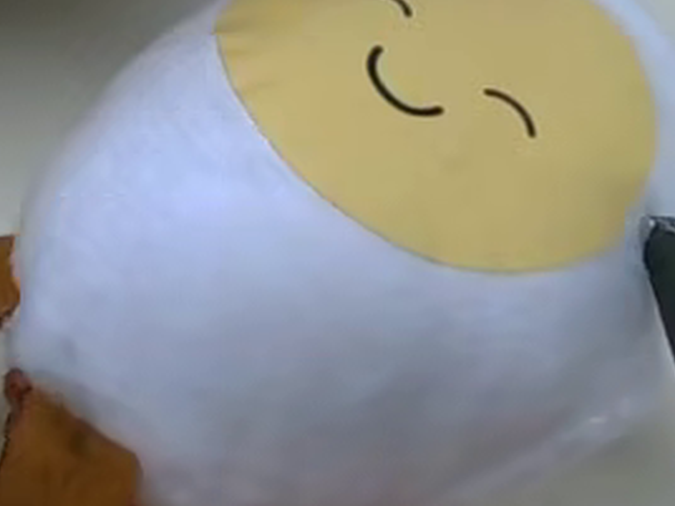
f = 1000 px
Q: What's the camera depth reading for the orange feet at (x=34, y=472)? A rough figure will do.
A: 0.09 m from the camera.
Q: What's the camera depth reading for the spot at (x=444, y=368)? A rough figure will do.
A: 0.10 m from the camera.
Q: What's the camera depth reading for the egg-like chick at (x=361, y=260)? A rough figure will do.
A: 0.10 m from the camera.
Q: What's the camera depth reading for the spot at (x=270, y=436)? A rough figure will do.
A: 0.09 m from the camera.
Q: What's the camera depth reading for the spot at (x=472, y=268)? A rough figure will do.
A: 0.10 m from the camera.
